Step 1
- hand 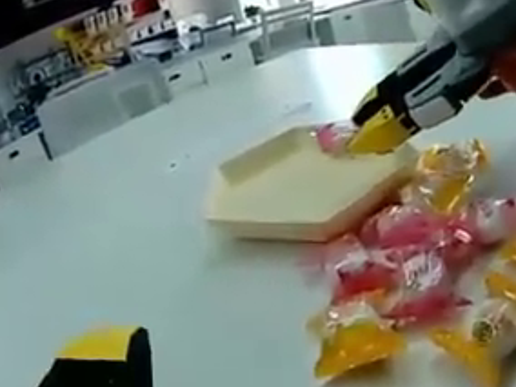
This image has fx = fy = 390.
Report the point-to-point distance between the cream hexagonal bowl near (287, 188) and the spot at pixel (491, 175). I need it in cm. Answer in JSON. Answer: {"value_cm": 20.0}
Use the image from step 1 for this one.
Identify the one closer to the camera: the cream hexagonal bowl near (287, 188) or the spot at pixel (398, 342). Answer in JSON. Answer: {"value": "spot at pixel (398, 342)"}
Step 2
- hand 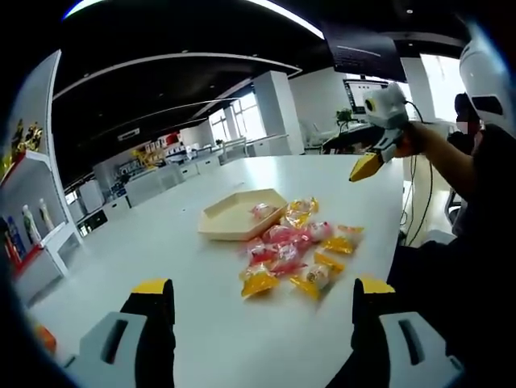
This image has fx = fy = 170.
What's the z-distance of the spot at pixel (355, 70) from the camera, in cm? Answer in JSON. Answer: {"value_cm": 58.6}
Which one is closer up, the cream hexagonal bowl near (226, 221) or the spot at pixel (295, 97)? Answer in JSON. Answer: {"value": "cream hexagonal bowl near (226, 221)"}
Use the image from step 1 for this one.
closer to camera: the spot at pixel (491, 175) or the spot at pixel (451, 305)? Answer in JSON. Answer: {"value": "spot at pixel (451, 305)"}
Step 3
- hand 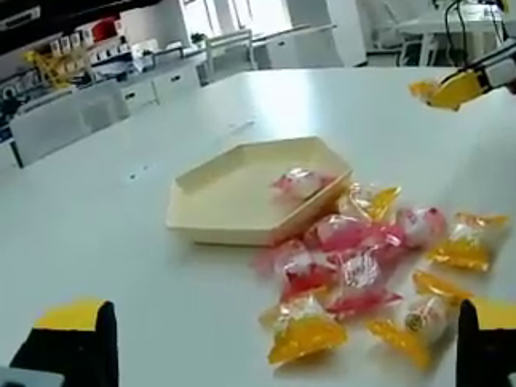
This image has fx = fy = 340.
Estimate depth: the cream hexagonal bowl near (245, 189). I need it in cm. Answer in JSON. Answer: {"value_cm": 40.8}
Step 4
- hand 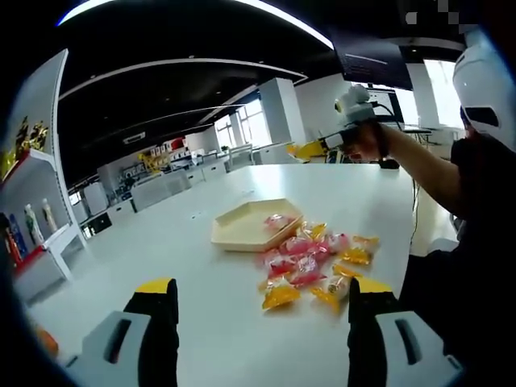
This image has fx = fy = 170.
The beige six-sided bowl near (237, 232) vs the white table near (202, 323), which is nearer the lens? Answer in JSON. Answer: {"value": "white table"}
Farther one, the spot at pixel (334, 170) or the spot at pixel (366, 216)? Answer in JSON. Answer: {"value": "spot at pixel (334, 170)"}
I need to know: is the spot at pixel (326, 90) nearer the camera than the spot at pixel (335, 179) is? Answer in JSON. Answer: {"value": false}
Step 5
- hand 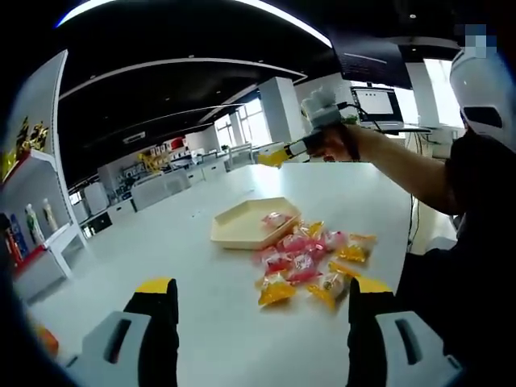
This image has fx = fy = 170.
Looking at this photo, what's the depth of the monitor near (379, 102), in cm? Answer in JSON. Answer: {"value_cm": 70.3}
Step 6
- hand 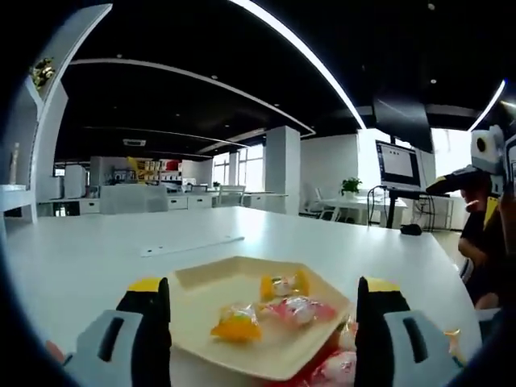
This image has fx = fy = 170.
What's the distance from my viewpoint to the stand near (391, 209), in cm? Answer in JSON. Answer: {"value_cm": 76.6}
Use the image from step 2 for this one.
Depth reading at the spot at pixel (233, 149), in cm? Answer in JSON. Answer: {"value_cm": 289.3}
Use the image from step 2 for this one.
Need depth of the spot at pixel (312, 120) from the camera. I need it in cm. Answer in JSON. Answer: {"value_cm": 435.3}
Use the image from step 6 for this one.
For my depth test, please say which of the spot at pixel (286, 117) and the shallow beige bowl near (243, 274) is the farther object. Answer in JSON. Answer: {"value": "spot at pixel (286, 117)"}
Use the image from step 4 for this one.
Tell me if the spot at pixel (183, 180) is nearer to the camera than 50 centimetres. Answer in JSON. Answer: {"value": false}
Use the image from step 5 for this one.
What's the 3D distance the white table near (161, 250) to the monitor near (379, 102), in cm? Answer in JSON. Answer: {"value_cm": 120.9}
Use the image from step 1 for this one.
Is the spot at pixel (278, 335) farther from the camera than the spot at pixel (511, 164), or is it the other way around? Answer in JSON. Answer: {"value": "spot at pixel (511, 164)"}
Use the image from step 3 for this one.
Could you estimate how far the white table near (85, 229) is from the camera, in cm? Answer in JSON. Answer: {"value_cm": 43.0}
